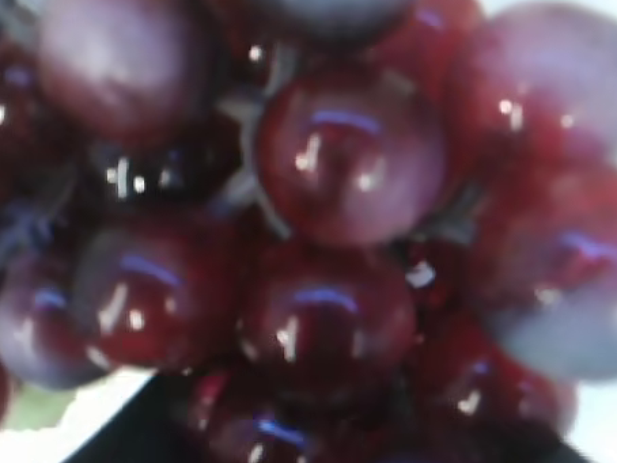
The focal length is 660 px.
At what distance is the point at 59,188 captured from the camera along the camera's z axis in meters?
0.102

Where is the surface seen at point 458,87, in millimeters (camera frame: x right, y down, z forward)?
(20, -20, 91)

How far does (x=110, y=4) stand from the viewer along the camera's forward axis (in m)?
0.089

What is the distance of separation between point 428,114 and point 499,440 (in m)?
0.044

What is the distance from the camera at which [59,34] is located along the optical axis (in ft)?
0.296

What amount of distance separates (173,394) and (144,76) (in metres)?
0.045

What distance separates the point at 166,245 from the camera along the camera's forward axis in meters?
0.090

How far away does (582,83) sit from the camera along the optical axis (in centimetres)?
8.4

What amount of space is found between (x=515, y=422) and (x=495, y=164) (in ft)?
0.116

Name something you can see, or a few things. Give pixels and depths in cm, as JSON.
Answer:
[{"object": "grape", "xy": [332, 213], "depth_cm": 8.3}]

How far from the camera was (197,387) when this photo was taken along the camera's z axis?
9.6 centimetres

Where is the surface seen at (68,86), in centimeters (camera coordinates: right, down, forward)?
(-3.2, -1.9, 9.0)

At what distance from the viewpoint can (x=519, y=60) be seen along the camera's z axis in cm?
8.6

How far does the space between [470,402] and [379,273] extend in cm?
2.2

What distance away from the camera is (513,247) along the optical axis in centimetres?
8.4
